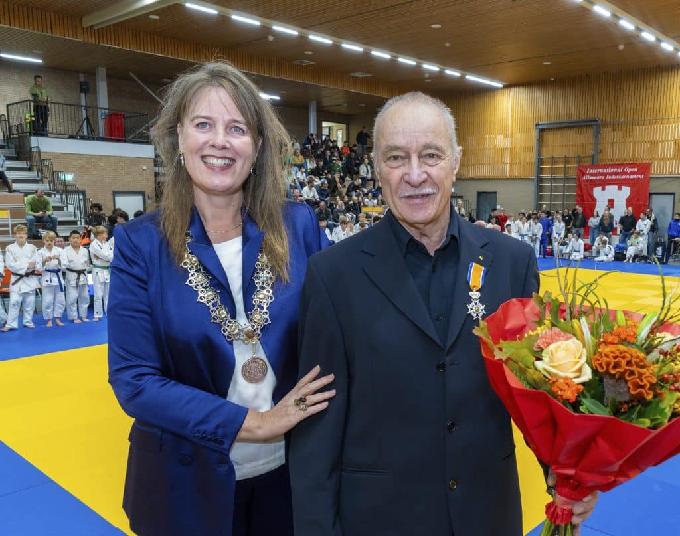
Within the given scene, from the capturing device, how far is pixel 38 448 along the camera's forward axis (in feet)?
15.0

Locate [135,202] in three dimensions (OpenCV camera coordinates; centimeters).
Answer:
(-681, -219, 1862)

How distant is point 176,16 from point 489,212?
17.3 meters

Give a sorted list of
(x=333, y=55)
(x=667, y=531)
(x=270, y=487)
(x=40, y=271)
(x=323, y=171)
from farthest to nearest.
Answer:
(x=323, y=171), (x=333, y=55), (x=40, y=271), (x=667, y=531), (x=270, y=487)

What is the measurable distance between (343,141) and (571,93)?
490 inches

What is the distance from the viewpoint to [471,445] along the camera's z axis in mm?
1576

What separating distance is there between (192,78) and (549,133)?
25834mm

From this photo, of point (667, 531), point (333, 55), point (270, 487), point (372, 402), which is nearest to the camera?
point (372, 402)

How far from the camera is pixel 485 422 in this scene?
160 centimetres

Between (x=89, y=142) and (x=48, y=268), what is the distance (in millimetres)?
9083

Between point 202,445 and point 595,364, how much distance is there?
1.11 metres

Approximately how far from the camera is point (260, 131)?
1.95 metres

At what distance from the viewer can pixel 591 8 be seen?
48.4 feet

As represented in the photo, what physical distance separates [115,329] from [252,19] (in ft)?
50.4

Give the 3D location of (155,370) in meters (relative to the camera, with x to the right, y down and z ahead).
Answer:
(-0.56, 0.31, 1.69)

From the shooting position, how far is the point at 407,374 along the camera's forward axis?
5.11 feet

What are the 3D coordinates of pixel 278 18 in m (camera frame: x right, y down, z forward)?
(-1.70, -6.90, 15.47)

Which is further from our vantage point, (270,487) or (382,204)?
(382,204)

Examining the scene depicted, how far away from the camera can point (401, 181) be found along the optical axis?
1.64 meters

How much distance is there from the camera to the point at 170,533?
179cm

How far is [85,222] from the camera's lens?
1623 cm

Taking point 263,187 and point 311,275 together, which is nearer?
point 311,275

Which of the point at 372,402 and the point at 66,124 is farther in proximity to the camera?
the point at 66,124
